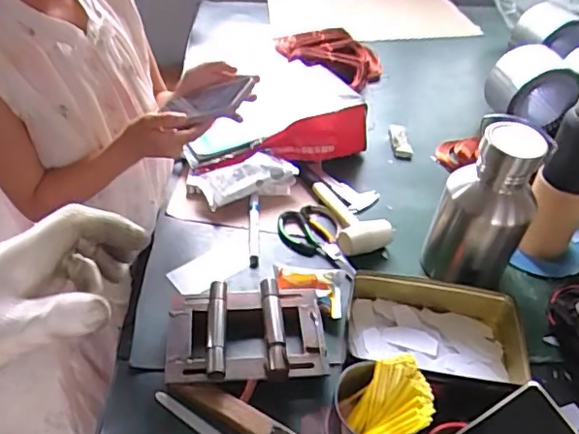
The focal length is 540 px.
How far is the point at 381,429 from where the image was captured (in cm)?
59.2

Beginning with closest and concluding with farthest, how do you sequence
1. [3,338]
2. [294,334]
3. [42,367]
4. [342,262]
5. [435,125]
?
[3,338] < [294,334] < [342,262] < [435,125] < [42,367]

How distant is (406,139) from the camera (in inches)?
44.08

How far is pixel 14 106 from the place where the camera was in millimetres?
663

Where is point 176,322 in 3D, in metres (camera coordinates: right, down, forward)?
(-0.150, 0.141, 0.725)

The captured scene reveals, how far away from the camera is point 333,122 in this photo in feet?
3.272

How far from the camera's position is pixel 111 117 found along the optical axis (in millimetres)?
723

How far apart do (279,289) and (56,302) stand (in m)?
0.474

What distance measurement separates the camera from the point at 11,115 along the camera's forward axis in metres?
0.662

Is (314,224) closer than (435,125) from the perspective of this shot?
Yes

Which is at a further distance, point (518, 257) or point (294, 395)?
point (518, 257)

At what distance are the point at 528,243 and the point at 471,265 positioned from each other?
0.451 ft

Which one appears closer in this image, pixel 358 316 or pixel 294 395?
pixel 294 395

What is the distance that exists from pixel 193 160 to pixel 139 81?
24.1 centimetres

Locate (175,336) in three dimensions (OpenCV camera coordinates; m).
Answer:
(-0.151, 0.158, 0.716)

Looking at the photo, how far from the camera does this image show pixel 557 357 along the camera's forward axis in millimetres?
751

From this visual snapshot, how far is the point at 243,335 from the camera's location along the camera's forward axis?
0.738m

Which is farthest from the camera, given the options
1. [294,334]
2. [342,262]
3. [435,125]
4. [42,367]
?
[42,367]

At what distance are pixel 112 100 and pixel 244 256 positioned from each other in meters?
0.300

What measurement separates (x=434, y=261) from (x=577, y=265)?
252 mm

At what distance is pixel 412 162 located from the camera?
3.541 feet

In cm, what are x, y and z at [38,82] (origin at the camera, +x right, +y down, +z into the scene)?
(-30.3, -16.2, 65.3)

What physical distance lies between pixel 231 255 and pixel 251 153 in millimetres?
214
